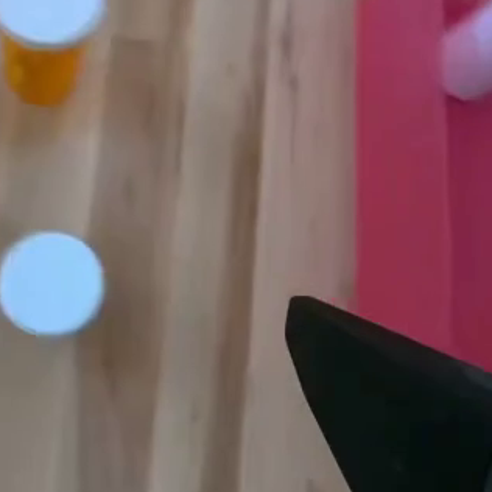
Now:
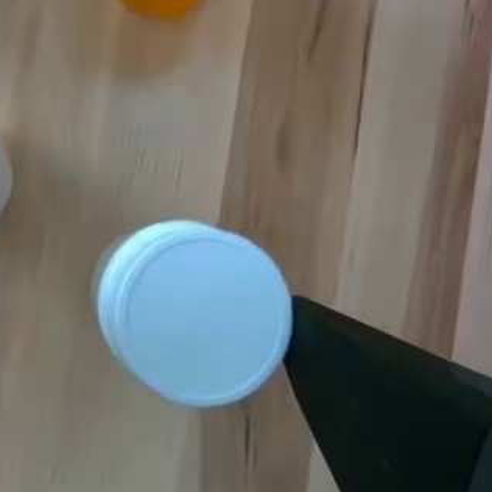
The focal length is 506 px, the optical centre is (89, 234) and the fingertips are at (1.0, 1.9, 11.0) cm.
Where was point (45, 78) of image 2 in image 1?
out of view
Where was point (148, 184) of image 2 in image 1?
[36, 215]
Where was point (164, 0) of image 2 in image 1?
[45, 94]
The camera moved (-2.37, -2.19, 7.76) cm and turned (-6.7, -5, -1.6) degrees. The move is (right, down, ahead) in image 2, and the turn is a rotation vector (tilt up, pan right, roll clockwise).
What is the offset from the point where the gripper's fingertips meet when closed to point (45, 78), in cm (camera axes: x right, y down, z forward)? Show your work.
Match in image 1: out of view, so can't triangulate
Depth by eye ≈ 17.0 cm
Right of the camera = (x - centre x) * depth / focal length = (45 - 89) * 17.0 / 506 = -1.5 cm
Down from the camera = (y - centre y) * depth / focal length = (78 - 234) * 17.0 / 506 = -5.2 cm
From the fingertips = (right, down, depth) - fingertips = (-1.5, -5.2, 17.0) - (1.0, 1.9, 11.0) = (-2.5, -7.1, 6.0) cm
Is that point where the fingertips would close? no
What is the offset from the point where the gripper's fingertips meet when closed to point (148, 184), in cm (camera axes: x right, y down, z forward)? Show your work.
Match in image 1: (36, 215)
Lens distortion: small
With the camera's turn undone = (36, 215) rotated by (6.7, 5, 1.6) degrees = (81, 155)
Parallax in x = 81 - 148 = -67 px
Pixels from centre = 81 - 89 = -8 px
Depth = (focal length * move right - pixels from centre * move ahead) / parallax = (506 * (-2.37) - (-8) * 7.76) / (-67) = (-1199.22 - (-62.08)) / (-67) = -1137.14 / (-67) = 17.0 cm
Right of the camera = (x - centre x) * depth / focal length = (148 - 89) * 17.0 / 506 = 2.0 cm
Down from the camera = (y - centre y) * depth / focal length = (184 - 234) * 17.0 / 506 = -1.7 cm
From the fingertips = (right, down, depth) - fingertips = (2.0, -1.7, 17.0) - (1.0, 1.9, 11.0) = (1.0, -3.6, 6.0) cm
Is that point where the fingertips would close? no
